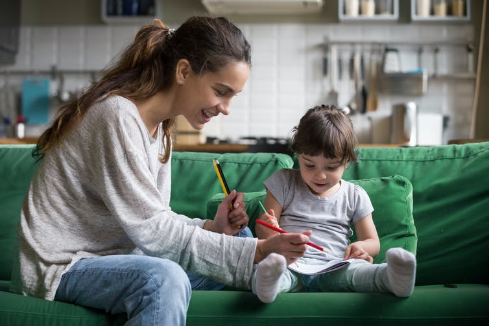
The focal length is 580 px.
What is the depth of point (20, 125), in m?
4.805
